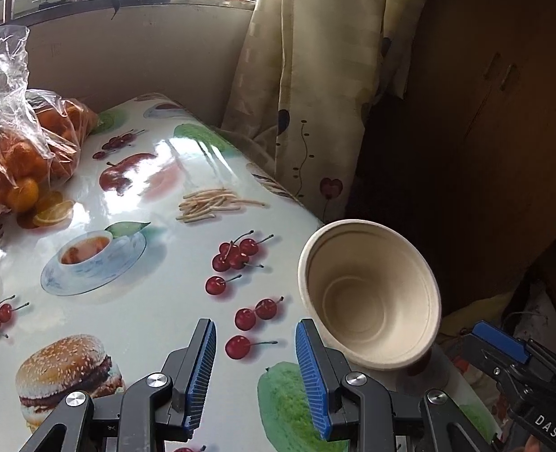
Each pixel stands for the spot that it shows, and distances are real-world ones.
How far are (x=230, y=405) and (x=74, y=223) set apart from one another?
22.9 centimetres

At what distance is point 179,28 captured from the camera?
421 mm

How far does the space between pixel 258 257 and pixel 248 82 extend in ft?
1.50

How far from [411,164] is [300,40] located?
580 millimetres

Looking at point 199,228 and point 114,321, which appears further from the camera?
point 199,228

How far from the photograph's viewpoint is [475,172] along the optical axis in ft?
2.07

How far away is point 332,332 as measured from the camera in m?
0.21

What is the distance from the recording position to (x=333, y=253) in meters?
0.23

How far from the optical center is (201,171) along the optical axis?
0.32 meters

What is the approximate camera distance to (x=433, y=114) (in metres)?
0.68

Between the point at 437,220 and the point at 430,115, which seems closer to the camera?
the point at 430,115

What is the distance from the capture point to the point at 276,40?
18.53 inches

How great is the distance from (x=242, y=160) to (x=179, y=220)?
0.13m

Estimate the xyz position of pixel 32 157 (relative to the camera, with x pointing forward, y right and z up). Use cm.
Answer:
(20.3, -25.8, 8.5)

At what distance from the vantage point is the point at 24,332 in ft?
0.46

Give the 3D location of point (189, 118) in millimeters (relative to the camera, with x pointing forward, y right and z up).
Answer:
(399, -136, 173)

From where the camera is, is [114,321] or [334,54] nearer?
[114,321]

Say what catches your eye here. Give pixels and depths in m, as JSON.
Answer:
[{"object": "bench", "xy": [146, 296], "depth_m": 0.201}]
